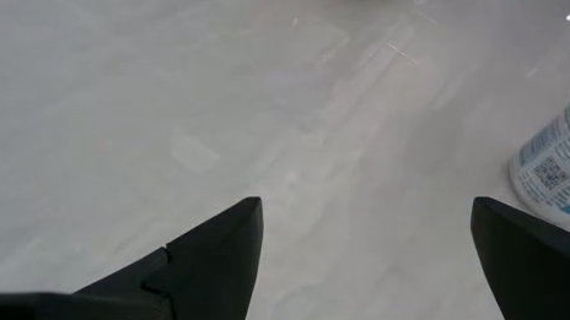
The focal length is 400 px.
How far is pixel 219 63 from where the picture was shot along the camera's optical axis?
0.224 m

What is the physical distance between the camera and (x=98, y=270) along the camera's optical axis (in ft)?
0.486

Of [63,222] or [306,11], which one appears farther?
[306,11]

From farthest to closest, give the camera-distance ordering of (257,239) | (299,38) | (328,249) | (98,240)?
(299,38), (328,249), (98,240), (257,239)

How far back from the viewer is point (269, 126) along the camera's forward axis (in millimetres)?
207

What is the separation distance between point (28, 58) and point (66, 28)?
2.7cm

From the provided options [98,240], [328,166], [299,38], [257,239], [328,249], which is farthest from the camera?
[299,38]

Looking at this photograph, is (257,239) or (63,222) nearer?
(257,239)

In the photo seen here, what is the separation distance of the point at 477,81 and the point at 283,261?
21.4cm

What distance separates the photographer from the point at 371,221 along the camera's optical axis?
0.620 ft

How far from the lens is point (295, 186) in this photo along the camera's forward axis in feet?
0.620

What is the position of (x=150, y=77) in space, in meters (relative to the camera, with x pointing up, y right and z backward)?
(0.041, -0.066, -0.205)

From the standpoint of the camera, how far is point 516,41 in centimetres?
34.1

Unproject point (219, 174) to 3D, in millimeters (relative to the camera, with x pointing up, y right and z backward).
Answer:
(-6, -29, -183)

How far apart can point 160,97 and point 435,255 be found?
0.153m

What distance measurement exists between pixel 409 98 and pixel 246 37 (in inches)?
4.34

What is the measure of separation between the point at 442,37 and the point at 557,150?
14.8 cm

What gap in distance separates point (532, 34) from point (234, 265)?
0.398 m

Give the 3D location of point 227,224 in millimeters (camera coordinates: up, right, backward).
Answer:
(-14, -12, -89)

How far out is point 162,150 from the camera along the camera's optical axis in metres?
0.182

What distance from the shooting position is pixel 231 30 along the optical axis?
0.243 m

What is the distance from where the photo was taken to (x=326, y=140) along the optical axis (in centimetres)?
21.2
